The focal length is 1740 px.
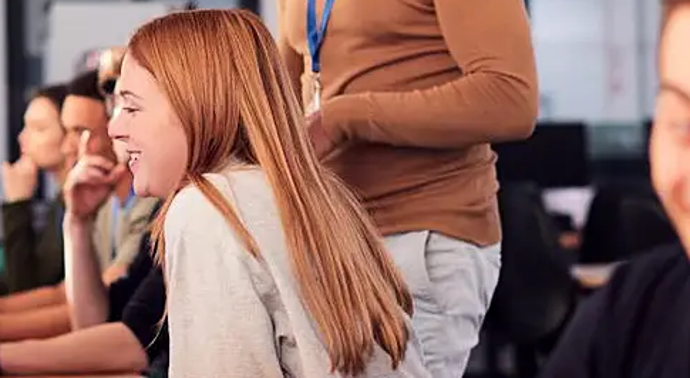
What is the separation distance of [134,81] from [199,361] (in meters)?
0.42

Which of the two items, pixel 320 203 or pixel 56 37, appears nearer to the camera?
pixel 320 203

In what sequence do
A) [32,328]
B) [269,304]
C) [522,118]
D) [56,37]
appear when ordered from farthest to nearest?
1. [56,37]
2. [32,328]
3. [522,118]
4. [269,304]

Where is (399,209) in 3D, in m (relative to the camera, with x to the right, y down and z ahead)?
(0.08, 0.03, 2.63)

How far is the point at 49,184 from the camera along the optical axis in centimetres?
816

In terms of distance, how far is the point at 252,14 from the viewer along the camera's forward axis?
2304 millimetres

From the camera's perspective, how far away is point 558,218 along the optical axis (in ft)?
25.5

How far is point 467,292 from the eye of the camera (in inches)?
103

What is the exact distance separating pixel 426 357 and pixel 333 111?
0.38 metres

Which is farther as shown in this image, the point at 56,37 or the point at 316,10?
the point at 56,37

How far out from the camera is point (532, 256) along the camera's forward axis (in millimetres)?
6617

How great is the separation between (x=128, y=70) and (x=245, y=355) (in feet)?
1.49

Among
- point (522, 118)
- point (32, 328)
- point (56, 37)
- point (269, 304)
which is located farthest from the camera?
point (56, 37)

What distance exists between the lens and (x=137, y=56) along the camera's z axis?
2.25m

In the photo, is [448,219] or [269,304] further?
[448,219]

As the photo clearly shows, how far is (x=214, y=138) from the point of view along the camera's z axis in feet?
7.23

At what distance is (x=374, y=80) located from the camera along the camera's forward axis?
2.70 m

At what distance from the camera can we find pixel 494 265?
8.80 ft

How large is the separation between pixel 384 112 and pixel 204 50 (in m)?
0.41

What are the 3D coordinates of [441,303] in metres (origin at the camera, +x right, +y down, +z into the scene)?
(0.14, 0.17, 2.59)

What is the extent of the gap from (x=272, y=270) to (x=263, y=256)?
2 centimetres

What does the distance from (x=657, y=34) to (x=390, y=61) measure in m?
1.49

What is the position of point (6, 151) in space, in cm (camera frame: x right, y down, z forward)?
(-157, -17, 808)
